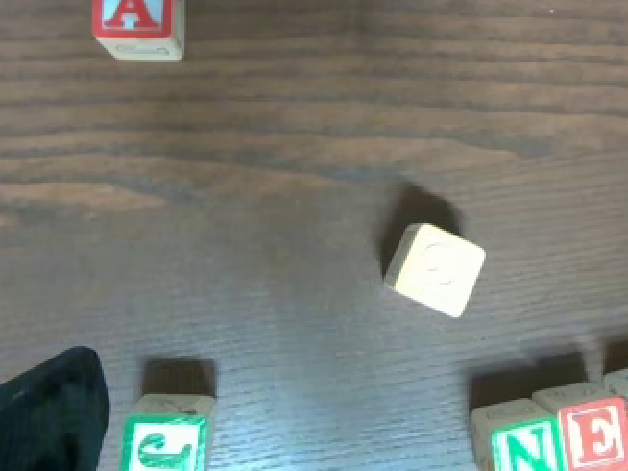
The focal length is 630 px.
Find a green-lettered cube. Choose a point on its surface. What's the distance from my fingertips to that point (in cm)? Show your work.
Where the fingertips would meet: pixel (395, 385), depth ≈ 9.5 cm
Green-lettered cube: pixel (164, 448), depth ≈ 23.0 cm
Forward = object depth − fingertip depth = 23.0 − 9.5 = 13.5 cm
Right of the fingertips ≈ -8.7 cm
Down from the fingertips ≈ 7.2 cm
Straight-line distance = √(forward² + right² + down²) = √(13.5² + (-8.7)² + 7.2²) = 17.6 cm
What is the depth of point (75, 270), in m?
0.259
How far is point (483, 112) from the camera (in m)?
0.299
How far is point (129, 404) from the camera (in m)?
0.257
